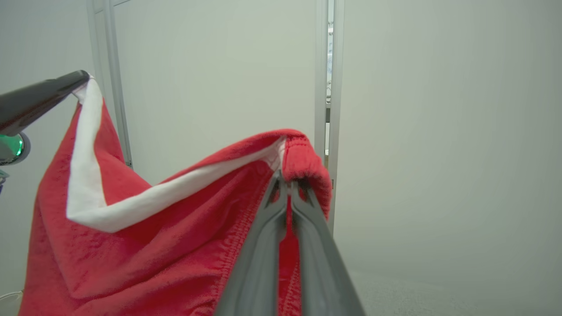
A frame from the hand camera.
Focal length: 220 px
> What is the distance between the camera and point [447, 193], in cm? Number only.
62.8
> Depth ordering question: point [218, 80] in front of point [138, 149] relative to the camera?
yes
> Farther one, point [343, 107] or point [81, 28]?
point [81, 28]
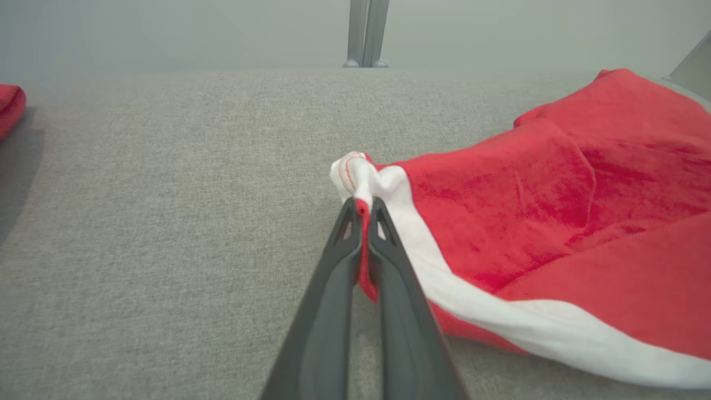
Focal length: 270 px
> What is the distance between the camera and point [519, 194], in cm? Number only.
14.5
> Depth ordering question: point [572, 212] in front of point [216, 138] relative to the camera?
yes
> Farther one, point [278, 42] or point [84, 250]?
point [278, 42]
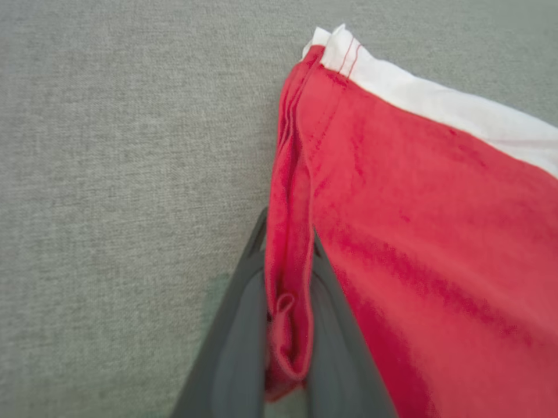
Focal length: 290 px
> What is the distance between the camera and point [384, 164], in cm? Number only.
12.3
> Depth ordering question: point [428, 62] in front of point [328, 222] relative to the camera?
no
